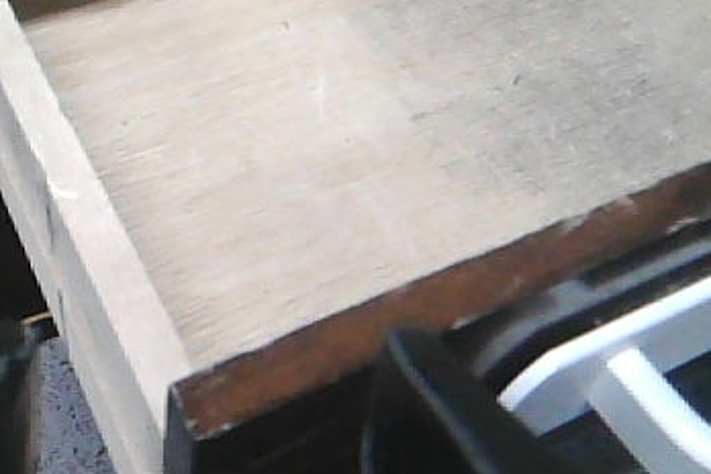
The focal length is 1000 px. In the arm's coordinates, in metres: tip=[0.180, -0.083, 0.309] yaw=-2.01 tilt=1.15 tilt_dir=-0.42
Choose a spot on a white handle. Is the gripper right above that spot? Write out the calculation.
White handle: pixel (609, 368)
Where the gripper would land: (206, 409)
Gap right in the picture ≈ 0.059 m
Gap up in the picture ≈ 0.020 m
Picture right, in the arm's axes = (cos(yaw), sin(yaw)) = (cos(-2.01), sin(-2.01)) = (-0.425, -0.905)
Picture up, in the arm's axes = (-sin(yaw), cos(yaw)) = (0.905, -0.425)
Move = gap right × picture right + gap up × picture up = 0.059 × (-0.425, -0.905) + 0.020 × (0.905, -0.425) = (-0.007, -0.062) m
Goal = tip + move = (0.180, -0.083) + (-0.007, -0.062) = (0.173, -0.145) m
Length of the move = √((-0.007)² + (-0.062)²) = 0.062 m
Lined up (within 0.02 m)? 0.062 ≥ 0.02, so no
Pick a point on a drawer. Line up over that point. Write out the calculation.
Drawer: pixel (356, 41)
Where the gripper would land: (206, 409)
Gap right in the picture ≈ 0.044 m
Gap up in the picture ≈ 0.170 m
Picture right, in the arm's axes = (cos(yaw), sin(yaw)) = (cos(-2.01), sin(-2.01)) = (-0.425, -0.905)
Picture up, in the arm's axes = (-sin(yaw), cos(yaw)) = (0.905, -0.425)
Move = gap right × picture right + gap up × picture up = 0.044 × (-0.425, -0.905) + 0.170 × (0.905, -0.425) = (0.135, -0.112) m
Goal = tip + move = (0.180, -0.083) + (0.135, -0.112) = (0.315, -0.195) m
Length of the move = √(0.135² + (-0.112)²) = 0.175 m
Lined up to begin with (within 0.02 m)? 0.175 ≥ 0.02, so no
